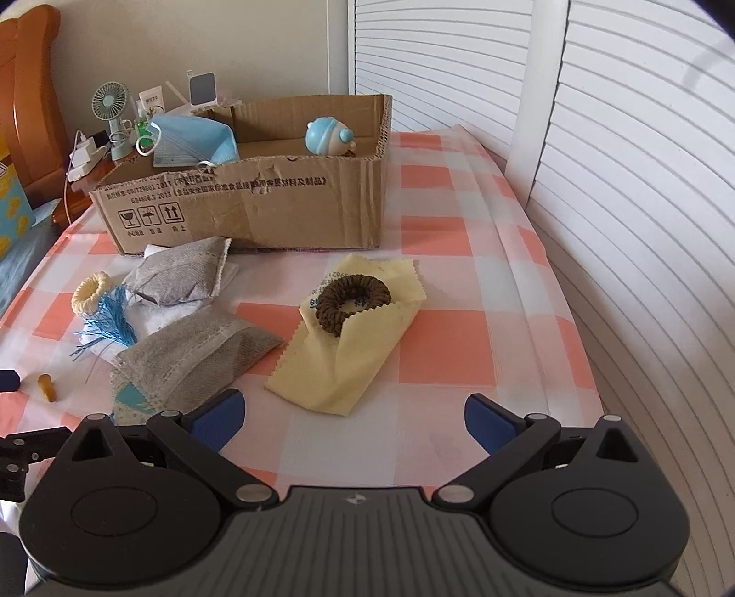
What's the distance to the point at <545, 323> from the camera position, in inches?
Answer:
It's about 8.3 inches away.
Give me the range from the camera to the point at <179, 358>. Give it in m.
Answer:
That's 0.170 metres.
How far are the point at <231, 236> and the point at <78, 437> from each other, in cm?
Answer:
Estimated: 21.8 centimetres.
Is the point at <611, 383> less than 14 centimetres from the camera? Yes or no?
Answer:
no
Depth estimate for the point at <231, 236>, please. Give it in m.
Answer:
Approximately 0.255 metres.
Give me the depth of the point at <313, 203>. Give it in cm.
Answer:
23.0 centimetres or so.
